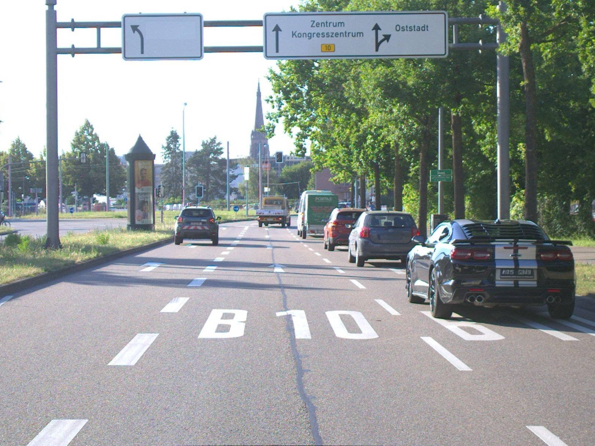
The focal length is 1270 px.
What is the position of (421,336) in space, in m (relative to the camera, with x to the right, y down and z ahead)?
(1.45, 1.31, 14.90)

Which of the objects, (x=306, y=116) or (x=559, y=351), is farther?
(x=306, y=116)

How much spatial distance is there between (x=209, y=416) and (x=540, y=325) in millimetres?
8217

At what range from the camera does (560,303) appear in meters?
15.8

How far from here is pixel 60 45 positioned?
113ft

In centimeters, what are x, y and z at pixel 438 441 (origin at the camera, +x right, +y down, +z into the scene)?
(91, 140, 822)

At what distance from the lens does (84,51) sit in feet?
114

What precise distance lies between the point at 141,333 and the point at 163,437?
22.0 ft

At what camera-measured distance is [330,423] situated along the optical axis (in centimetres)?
897

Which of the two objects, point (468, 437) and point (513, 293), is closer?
point (468, 437)

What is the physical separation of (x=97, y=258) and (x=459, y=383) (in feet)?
69.7

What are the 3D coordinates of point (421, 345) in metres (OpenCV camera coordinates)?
(1.35, 1.32, 13.92)

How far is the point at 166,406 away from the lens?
9643mm

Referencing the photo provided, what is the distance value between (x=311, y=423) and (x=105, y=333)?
246 inches

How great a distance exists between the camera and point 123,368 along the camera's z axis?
11.6 metres

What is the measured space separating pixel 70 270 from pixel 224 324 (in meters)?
11.1

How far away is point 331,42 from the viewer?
34601 millimetres

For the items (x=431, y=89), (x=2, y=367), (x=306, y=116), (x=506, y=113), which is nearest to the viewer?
(x=2, y=367)

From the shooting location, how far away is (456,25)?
34671mm

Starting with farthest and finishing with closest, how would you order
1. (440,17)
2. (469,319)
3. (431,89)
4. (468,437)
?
1. (431,89)
2. (440,17)
3. (469,319)
4. (468,437)

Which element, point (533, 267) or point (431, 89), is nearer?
point (533, 267)

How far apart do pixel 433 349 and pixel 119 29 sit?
22.8 metres

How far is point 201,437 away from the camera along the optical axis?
8277 mm
